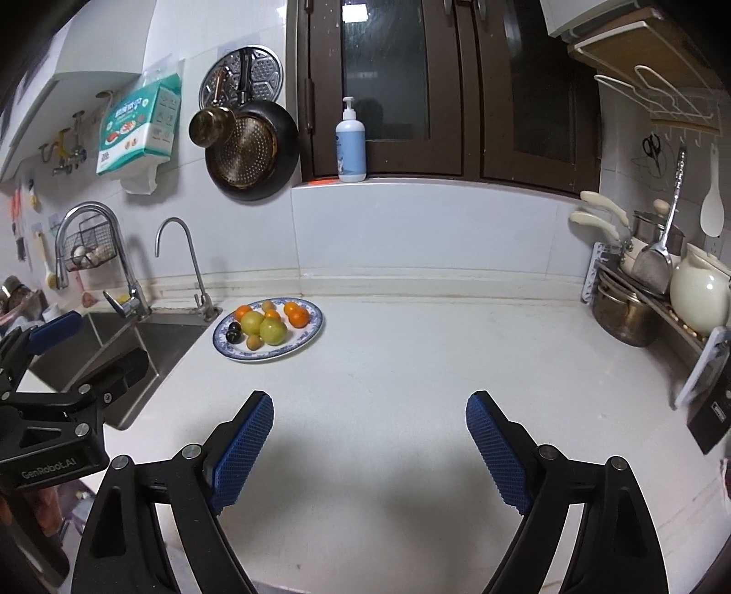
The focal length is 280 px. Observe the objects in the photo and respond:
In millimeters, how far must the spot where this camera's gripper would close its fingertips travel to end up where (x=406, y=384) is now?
271

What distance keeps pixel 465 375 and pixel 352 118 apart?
1.689 ft

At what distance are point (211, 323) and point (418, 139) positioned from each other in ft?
2.028

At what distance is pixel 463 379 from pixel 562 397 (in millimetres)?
163

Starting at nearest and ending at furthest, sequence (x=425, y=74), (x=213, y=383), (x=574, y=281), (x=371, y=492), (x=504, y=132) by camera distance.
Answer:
(x=371, y=492) < (x=213, y=383) < (x=425, y=74) < (x=504, y=132) < (x=574, y=281)

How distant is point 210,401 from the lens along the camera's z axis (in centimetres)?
35.5

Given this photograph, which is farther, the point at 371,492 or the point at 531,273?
the point at 531,273

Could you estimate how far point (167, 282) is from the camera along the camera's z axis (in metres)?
0.661

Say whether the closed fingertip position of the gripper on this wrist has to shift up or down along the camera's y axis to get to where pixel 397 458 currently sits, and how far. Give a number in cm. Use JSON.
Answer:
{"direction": "down", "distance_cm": 12.5}

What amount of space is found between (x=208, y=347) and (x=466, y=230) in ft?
1.856

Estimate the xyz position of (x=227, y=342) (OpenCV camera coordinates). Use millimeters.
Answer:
(-261, 51, 471)

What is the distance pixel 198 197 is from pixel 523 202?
736mm

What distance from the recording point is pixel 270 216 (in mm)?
563

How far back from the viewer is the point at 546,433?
288 millimetres

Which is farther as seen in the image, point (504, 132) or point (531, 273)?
point (531, 273)

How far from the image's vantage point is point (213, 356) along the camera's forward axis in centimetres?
44.7

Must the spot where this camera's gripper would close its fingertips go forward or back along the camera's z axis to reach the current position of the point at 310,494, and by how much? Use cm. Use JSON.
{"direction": "forward", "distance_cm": 11.7}

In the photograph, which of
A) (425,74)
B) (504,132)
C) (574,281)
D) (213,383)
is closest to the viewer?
(213,383)

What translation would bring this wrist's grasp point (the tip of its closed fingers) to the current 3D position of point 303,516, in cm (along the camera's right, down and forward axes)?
(-6.7, 16.5, 9.4)

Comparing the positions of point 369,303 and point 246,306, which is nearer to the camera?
point 246,306

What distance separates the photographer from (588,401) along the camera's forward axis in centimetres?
31.8

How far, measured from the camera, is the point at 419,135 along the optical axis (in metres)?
0.518

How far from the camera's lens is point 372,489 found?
253 millimetres

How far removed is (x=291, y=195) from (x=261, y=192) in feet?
0.210

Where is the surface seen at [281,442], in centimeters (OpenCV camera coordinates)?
(-10.6, 15.4, 30.5)

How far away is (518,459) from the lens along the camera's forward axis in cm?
6.8

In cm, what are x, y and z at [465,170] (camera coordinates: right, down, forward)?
(21.2, -31.8, 54.0)
